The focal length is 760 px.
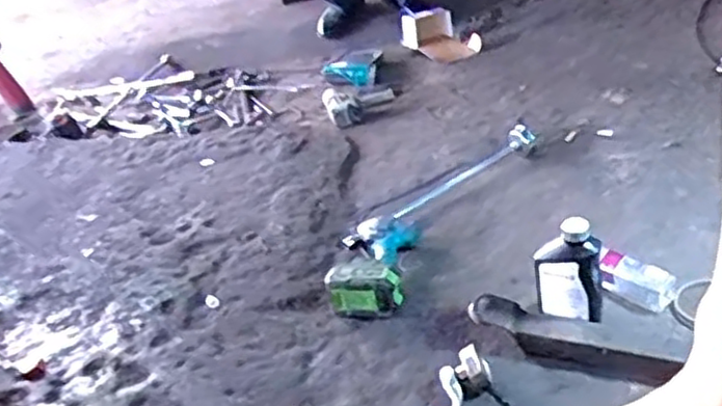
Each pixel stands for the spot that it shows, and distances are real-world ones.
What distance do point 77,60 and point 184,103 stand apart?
45.4 centimetres

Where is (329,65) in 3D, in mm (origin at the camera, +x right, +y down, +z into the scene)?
(-108, -488, 2735)

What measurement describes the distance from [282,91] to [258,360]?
1349 millimetres

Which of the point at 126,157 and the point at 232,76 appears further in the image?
the point at 232,76

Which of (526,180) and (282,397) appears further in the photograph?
(526,180)

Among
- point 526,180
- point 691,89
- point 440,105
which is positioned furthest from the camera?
point 440,105

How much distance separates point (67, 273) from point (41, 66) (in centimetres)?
125.1

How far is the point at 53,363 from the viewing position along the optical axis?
56.54 inches

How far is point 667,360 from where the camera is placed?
3.973 ft

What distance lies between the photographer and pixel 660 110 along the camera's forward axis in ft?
6.540

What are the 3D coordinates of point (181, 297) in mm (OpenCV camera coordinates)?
(-361, 192, 1567)

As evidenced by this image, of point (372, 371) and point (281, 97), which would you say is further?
point (281, 97)

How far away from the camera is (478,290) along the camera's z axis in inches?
59.00

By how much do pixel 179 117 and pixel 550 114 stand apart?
3.818 feet

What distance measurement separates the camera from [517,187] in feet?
5.833

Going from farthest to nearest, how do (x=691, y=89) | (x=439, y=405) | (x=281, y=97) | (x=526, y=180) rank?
(x=281, y=97), (x=691, y=89), (x=526, y=180), (x=439, y=405)

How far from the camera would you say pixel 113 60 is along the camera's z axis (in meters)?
2.768

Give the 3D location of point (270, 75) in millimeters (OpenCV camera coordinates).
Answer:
(-310, -442, 2677)

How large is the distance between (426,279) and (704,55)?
3.976 feet

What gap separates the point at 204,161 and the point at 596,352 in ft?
3.925

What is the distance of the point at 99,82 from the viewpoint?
2.657m

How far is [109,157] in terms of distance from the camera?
2178mm

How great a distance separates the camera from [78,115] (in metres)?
2.380
